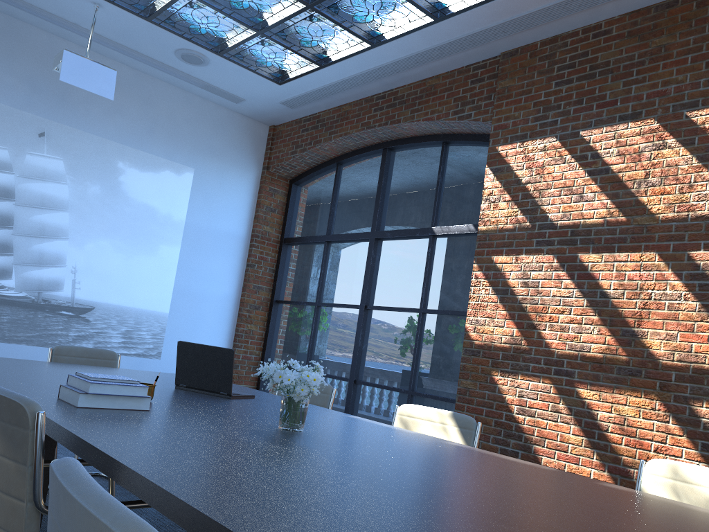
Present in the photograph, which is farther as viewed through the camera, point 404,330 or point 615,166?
point 404,330

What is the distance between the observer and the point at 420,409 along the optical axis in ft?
11.7

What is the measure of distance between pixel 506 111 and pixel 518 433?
273 centimetres

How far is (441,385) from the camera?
593 cm

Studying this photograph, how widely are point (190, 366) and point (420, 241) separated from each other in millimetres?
3488

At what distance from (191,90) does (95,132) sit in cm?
129

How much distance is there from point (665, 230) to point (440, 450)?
254 cm

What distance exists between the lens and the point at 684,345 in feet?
12.9

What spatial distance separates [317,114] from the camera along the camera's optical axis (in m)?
7.51

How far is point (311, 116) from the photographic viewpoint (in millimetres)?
7596

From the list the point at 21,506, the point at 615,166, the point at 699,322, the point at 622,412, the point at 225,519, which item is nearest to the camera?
the point at 225,519

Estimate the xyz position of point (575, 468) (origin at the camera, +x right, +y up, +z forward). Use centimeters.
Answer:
(155, -125, 431)

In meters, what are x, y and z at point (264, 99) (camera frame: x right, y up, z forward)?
(-1.08, 2.29, 7.35)

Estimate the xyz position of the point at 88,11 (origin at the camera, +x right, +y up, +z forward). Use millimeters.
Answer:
(-2530, 2658, 5846)

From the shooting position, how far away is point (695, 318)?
3906 millimetres

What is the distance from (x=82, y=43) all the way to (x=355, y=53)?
9.93 ft

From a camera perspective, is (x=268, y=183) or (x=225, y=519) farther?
(x=268, y=183)

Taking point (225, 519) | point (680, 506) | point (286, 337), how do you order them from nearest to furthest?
1. point (225, 519)
2. point (680, 506)
3. point (286, 337)

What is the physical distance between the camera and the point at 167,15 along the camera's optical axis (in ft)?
18.8

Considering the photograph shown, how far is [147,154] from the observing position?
23.5ft

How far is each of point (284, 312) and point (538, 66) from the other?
14.4 ft

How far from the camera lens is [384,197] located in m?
7.02

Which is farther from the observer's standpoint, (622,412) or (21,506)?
(622,412)
